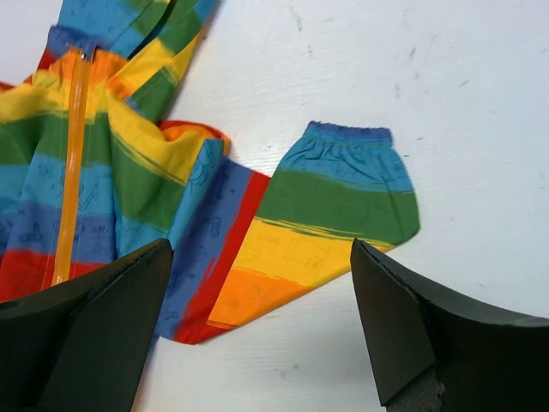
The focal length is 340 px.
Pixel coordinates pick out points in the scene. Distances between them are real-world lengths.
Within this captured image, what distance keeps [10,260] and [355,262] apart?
388 mm

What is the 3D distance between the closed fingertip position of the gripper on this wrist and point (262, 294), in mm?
202

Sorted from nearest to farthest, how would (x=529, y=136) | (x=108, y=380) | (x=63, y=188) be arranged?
(x=108, y=380) < (x=529, y=136) < (x=63, y=188)

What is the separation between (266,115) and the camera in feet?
1.214

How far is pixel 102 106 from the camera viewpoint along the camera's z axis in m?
0.363

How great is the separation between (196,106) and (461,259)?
0.324m

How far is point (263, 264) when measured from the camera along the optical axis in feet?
1.131

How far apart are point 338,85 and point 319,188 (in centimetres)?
11.4

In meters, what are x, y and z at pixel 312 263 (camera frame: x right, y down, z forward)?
(0.038, 0.052, 0.336)

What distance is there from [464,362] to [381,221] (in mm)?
275

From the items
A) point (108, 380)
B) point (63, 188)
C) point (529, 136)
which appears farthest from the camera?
point (63, 188)

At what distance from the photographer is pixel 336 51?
363mm

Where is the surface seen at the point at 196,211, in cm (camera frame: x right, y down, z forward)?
(-7.9, 0.0, 33.9)

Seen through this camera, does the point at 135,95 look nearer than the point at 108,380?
No

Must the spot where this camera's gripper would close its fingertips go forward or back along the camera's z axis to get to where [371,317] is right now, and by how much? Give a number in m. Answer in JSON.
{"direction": "back", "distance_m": 0.030}

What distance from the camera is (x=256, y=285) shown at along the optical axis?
0.342 m

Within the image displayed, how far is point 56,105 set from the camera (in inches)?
14.61

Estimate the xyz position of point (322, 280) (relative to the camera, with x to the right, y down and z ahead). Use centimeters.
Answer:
(4.7, 6.8, 33.2)

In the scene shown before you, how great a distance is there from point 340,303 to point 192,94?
0.934 feet

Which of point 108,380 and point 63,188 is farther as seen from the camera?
point 63,188

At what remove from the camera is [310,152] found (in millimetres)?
347

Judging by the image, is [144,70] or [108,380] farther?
[144,70]

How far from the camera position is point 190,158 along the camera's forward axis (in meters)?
0.355

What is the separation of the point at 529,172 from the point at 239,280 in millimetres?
298

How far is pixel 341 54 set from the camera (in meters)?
0.361

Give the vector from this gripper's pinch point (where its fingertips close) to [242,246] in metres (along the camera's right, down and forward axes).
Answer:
(-0.028, 0.021, 0.203)

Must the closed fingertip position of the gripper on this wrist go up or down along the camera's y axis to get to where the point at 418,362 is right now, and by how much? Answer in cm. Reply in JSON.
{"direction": "down", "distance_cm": 2.1}
